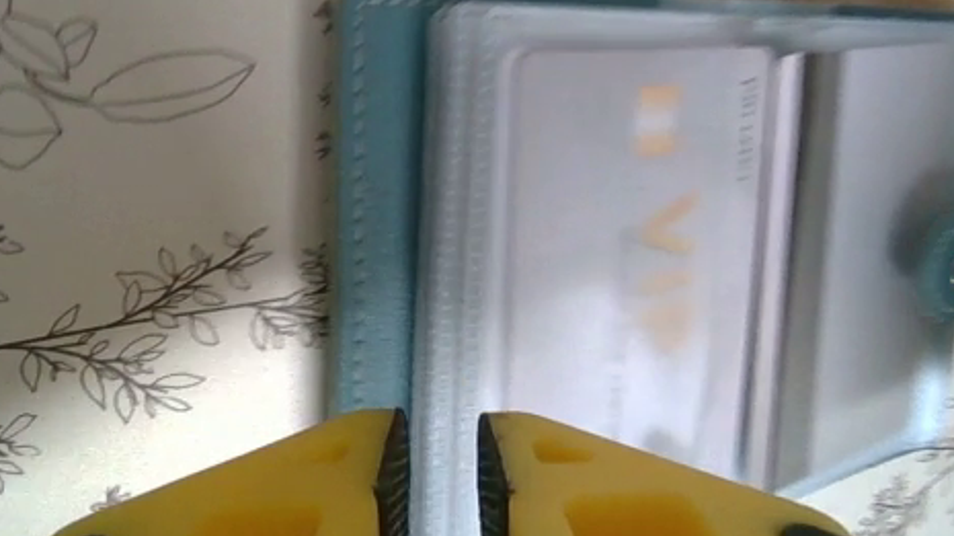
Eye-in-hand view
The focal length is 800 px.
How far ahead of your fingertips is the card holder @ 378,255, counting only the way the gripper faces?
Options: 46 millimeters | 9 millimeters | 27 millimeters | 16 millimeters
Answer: 27 millimeters
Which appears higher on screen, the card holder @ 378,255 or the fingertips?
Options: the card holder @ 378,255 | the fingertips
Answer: the card holder @ 378,255
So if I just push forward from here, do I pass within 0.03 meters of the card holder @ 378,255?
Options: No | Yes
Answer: Yes
